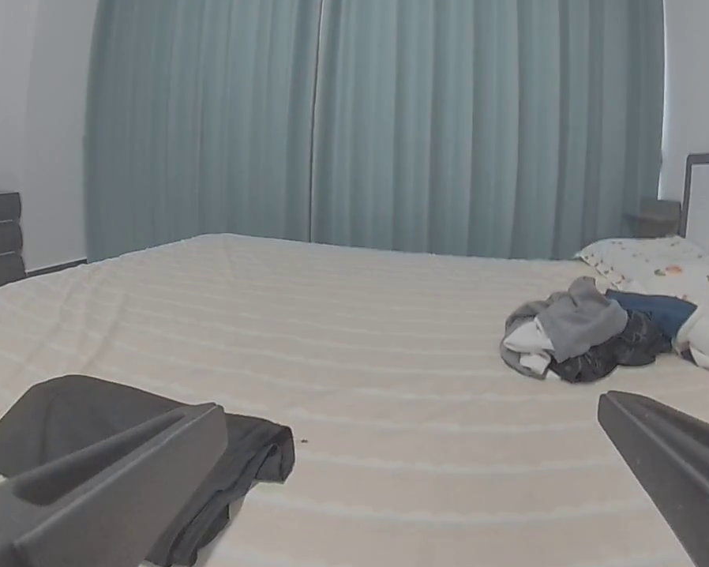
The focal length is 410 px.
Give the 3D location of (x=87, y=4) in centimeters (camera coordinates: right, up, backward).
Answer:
(-179.5, 167.6, -200.5)

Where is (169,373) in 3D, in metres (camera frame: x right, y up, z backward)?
(-0.296, -0.150, -0.644)

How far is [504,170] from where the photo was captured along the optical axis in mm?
1746

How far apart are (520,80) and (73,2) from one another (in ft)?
8.88

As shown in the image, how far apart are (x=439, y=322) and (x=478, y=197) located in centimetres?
110.3

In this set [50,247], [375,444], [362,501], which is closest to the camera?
[362,501]

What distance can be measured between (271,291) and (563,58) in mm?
1616

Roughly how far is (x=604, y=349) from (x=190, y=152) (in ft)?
7.22

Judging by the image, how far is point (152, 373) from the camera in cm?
63.6

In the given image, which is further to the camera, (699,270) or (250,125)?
(250,125)

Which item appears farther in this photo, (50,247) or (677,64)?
(50,247)

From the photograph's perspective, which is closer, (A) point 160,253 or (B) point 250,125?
(A) point 160,253

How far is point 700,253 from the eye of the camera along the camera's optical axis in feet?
3.39

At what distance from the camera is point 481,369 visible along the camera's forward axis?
68.5 centimetres

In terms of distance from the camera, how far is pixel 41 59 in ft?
6.15

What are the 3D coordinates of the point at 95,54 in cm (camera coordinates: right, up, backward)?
(-174.8, 139.5, -218.8)

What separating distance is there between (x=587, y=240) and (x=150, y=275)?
1.79 meters

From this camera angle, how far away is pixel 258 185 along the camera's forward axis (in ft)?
6.86

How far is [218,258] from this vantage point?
140.1 centimetres

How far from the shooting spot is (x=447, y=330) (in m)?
0.85

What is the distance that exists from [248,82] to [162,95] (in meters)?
0.59

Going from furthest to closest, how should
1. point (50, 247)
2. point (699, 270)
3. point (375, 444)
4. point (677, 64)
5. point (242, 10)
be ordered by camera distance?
point (50, 247), point (242, 10), point (677, 64), point (699, 270), point (375, 444)

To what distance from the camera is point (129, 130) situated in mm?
2237
